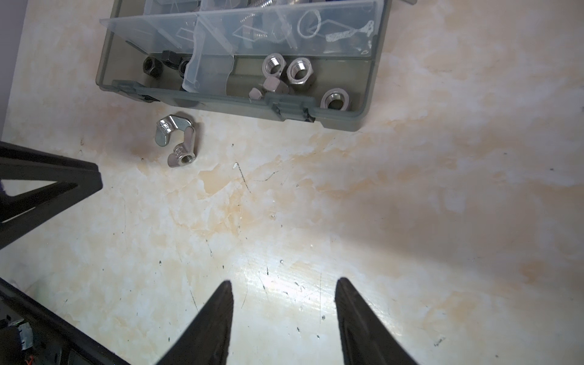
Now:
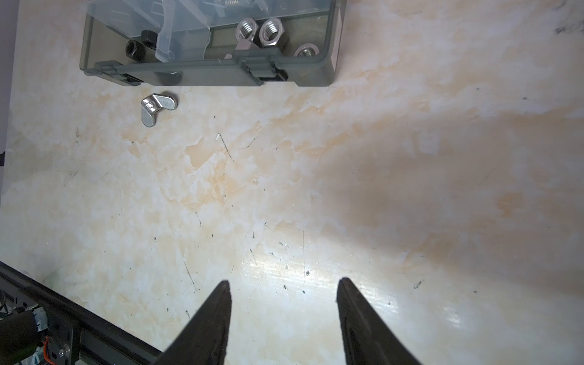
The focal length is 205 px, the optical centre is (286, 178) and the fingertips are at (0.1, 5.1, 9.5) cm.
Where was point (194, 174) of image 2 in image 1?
[207, 200]
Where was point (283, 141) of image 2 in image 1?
[304, 179]
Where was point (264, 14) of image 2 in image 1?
[292, 51]
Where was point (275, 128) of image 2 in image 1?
[296, 164]
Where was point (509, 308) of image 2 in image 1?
out of view
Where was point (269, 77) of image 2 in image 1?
[299, 119]
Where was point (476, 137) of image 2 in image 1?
[502, 200]
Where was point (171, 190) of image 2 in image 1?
[180, 214]
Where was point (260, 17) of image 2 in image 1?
[288, 53]
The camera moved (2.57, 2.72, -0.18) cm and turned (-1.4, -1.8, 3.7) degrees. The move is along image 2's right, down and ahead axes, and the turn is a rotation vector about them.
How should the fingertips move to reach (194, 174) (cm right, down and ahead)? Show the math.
Match in image 1: (207, 200)
Lens distortion: small
Without the rotation = (207, 200) rotated by (1.4, 1.8, -3.7) degrees = (216, 199)
Shift in y = 199 - 174 = 25 px
Pixels from centre = 199 - 178 = 21 px
Depth = (focal length · move down - pixels from centre · move ahead) / shift = (205 · 2.72 - 21 · (-0.18)) / 25 = (557.6 - (-3.78)) / 25 = 561.38 / 25 = 22.5 cm
Right of the camera = (x - centre x) · depth / focal length = (194 - 286) · 22.5 / 205 = -10.1 cm
Down from the camera = (y - centre y) · depth / focal length = (174 - 178) · 22.5 / 205 = -0.4 cm
Offset = (right, down, depth) - fingertips = (-10.1, -0.4, 22.5) - (0.1, 5.1, 9.5) = (-10.2, -5.5, 13.0) cm
Between the fingers? no
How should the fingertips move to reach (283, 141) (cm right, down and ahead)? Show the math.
Match in image 1: (304, 179)
Lens distortion: small, but non-square pixels can throw off triangulation
Estimated depth ≈ 19.2 cm
Right of the camera ≈ -0.3 cm
Down from the camera ≈ -3.2 cm
Offset = (right, down, depth) - fingertips = (-0.3, -3.2, 19.2) - (0.1, 5.1, 9.5) = (-0.4, -8.3, 9.7) cm
Between the fingers? no
